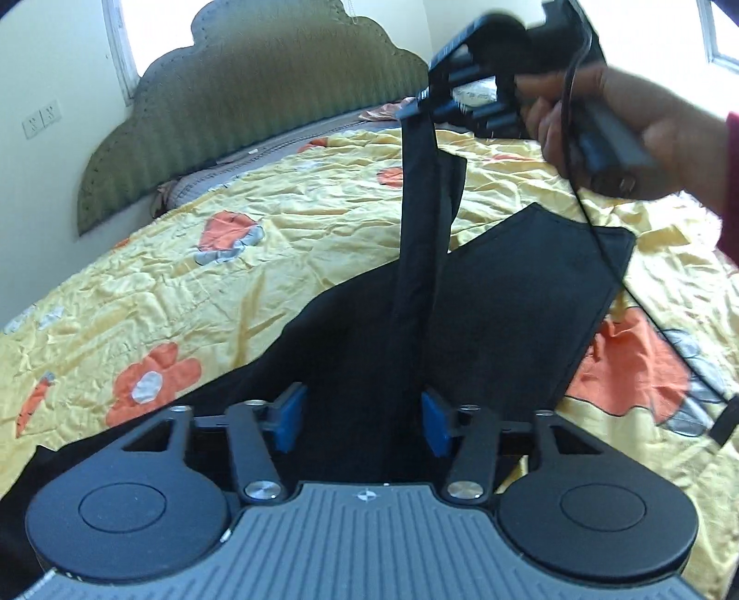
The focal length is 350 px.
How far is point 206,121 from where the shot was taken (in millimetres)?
1163

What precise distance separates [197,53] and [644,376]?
5.305 ft

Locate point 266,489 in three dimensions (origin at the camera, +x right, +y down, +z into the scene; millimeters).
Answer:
(-20, 36, 60)

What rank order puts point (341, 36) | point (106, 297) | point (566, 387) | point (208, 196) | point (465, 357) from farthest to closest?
point (341, 36) > point (208, 196) > point (106, 297) > point (465, 357) > point (566, 387)

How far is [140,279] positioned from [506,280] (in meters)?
0.448

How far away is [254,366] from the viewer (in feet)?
0.728

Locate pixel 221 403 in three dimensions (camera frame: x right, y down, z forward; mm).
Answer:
(-93, 61, 205)

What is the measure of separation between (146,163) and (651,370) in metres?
1.516

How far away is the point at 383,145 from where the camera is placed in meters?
0.603

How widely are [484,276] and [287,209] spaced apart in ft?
1.021

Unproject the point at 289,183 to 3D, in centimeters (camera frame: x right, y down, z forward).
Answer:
(-13.4, -22.6, 58.1)

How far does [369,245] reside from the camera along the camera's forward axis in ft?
1.092

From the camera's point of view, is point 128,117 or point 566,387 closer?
point 566,387

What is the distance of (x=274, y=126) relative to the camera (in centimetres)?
137.5

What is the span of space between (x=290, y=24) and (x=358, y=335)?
1671 mm

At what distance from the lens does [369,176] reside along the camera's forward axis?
51.7 centimetres

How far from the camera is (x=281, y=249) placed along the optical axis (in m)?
0.373

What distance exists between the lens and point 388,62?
62.68 inches

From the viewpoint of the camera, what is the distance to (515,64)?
0.155 meters

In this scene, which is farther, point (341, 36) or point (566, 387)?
point (341, 36)

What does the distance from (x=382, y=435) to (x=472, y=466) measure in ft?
0.349

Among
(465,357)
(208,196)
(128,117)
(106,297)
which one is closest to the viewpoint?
(465,357)

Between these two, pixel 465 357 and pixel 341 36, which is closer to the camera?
pixel 465 357
